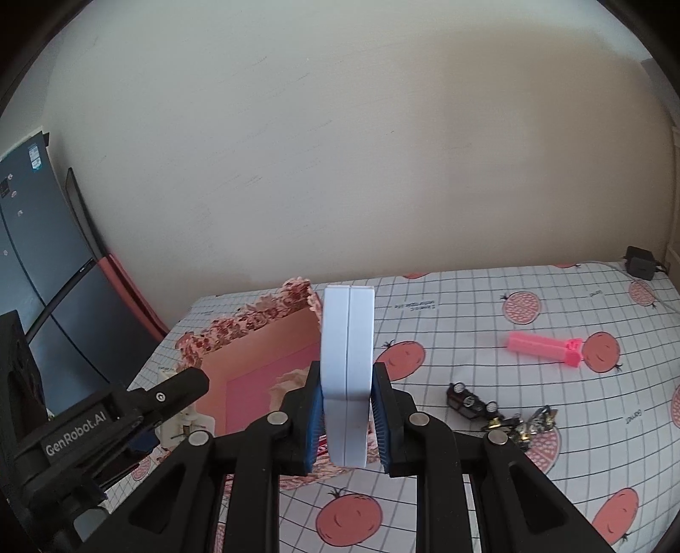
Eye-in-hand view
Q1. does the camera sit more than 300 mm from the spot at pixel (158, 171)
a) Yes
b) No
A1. a

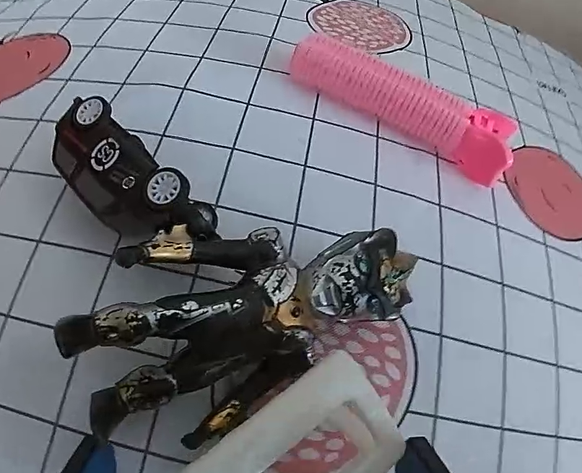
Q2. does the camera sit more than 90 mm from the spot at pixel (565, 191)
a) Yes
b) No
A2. a

